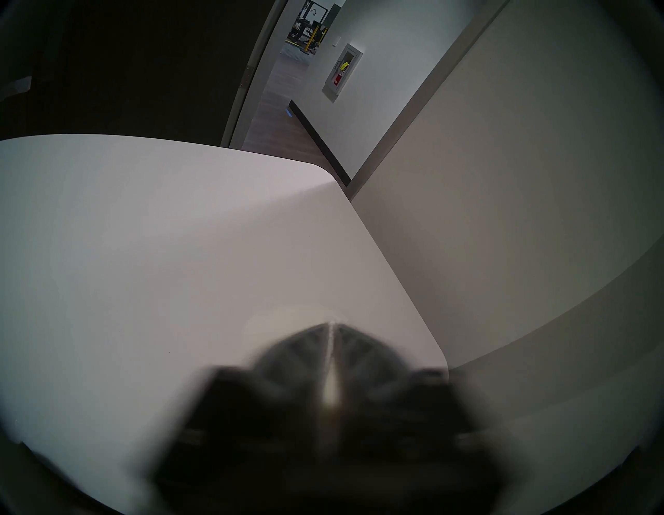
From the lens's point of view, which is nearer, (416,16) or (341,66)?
(416,16)

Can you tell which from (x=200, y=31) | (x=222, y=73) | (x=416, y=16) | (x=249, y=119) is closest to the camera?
(x=200, y=31)

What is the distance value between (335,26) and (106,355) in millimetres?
3798

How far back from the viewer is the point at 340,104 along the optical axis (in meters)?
2.711

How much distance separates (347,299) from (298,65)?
4.824 m

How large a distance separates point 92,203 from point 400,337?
409mm

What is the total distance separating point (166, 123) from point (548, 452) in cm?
145.2

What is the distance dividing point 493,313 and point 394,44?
2.759 meters

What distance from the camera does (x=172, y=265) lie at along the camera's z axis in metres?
0.237

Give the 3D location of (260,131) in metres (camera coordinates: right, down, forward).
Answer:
(-0.727, -1.320, 2.501)

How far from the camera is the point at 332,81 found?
2756 mm

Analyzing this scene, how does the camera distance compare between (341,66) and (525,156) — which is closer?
(525,156)

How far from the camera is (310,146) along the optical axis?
290.0 cm

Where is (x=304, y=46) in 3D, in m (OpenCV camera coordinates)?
(-0.457, -3.617, 3.821)

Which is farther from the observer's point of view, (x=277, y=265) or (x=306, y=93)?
(x=306, y=93)

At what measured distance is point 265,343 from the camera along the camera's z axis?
242mm

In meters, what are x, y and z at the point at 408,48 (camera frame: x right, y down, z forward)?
(0.704, -1.908, 2.011)

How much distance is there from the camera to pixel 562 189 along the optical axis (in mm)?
311

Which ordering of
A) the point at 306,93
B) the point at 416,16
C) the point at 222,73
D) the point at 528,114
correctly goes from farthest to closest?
the point at 306,93 → the point at 416,16 → the point at 222,73 → the point at 528,114

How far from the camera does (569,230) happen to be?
12.25 inches

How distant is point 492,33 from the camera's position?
340 millimetres

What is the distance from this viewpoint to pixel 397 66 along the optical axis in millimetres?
2122

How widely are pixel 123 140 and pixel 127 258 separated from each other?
0.654ft
